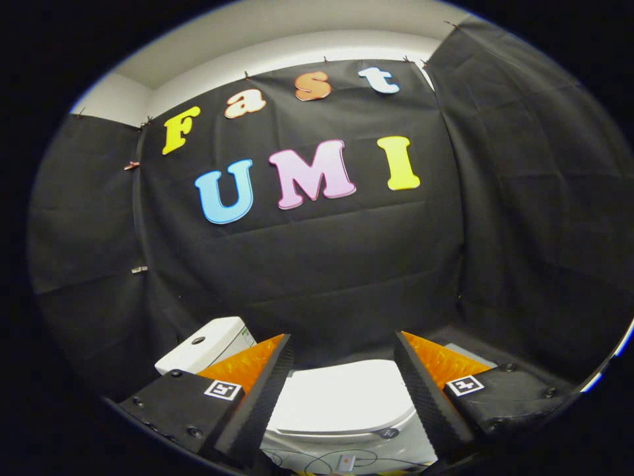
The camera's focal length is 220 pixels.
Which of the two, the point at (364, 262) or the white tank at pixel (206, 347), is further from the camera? point at (364, 262)
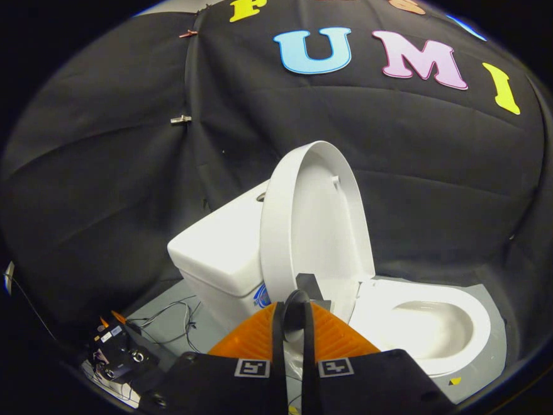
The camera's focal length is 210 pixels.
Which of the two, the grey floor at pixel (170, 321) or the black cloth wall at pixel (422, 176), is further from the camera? grey floor
